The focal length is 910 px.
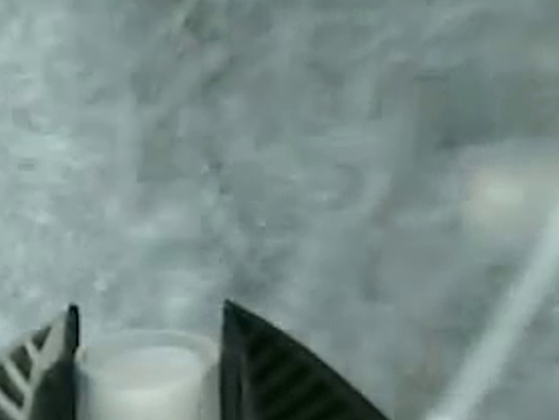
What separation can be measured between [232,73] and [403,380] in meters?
0.066

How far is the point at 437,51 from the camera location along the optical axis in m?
0.161

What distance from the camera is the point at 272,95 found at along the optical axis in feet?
0.533

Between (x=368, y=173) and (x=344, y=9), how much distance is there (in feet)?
0.096

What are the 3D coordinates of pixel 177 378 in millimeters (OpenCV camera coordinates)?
(-14, 23, 121)

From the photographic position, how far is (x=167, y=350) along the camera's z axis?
0.127m

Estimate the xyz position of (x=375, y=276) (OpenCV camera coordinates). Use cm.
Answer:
(1.8, 1.2, 16.9)

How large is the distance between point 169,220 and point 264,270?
20 mm

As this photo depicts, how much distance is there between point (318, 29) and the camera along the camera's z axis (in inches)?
6.31

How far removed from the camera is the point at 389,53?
0.529 ft

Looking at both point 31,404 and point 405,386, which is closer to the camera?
point 31,404

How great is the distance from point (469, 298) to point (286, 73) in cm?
5.3

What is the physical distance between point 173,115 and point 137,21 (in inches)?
0.70

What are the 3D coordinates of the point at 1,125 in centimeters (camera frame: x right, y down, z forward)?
(-5.1, -1.5, 16.2)

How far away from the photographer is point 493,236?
0.551 ft

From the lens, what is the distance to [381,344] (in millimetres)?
171

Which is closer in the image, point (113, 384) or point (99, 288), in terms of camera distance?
point (113, 384)

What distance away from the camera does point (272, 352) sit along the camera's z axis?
12.5 cm

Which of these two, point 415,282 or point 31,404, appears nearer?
point 31,404

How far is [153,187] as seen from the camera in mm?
165

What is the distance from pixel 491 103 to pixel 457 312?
0.038 m
